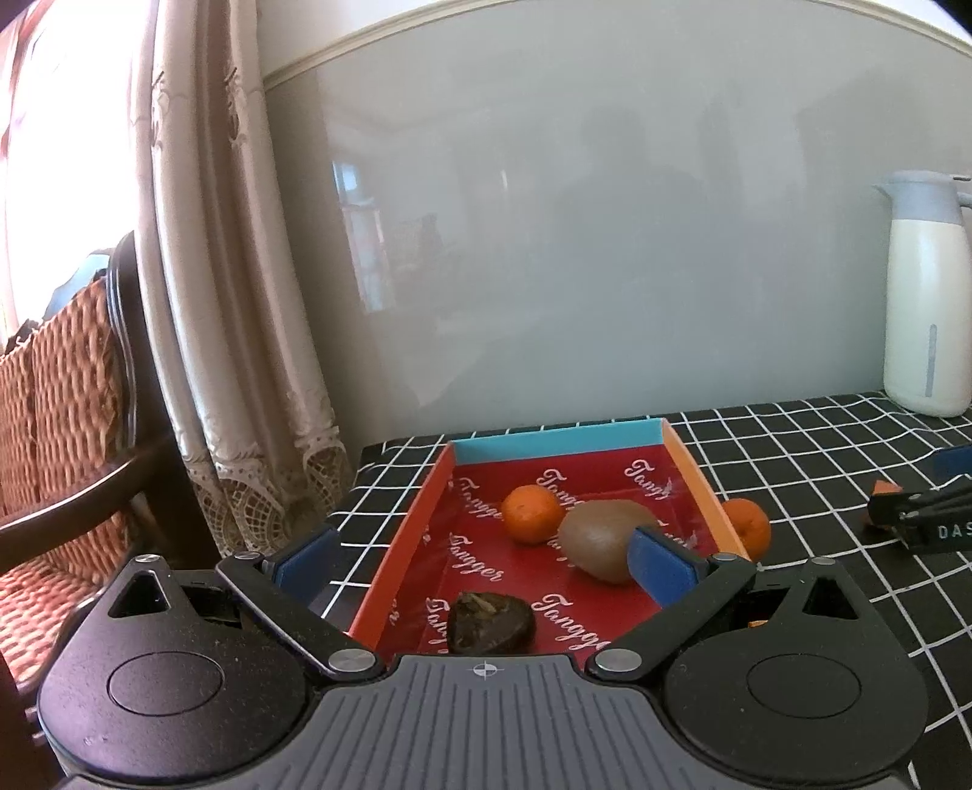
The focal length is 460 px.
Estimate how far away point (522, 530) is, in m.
0.290
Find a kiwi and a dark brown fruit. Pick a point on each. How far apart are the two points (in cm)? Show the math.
Kiwi: at (602, 538), depth ≈ 23.5 cm
Dark brown fruit: at (491, 621), depth ≈ 20.2 cm
Offset in the image plane ≈ 6.8 cm
Depth offset = 23.5 − 20.2 = 3.3 cm
Distance = √(offset in the image plane² + depth offset²) = √(6.8² + 3.3²) = 7.6 cm
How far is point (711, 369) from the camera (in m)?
0.479
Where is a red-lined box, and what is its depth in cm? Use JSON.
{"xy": [418, 523], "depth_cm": 26.6}
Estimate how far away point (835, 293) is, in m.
0.409
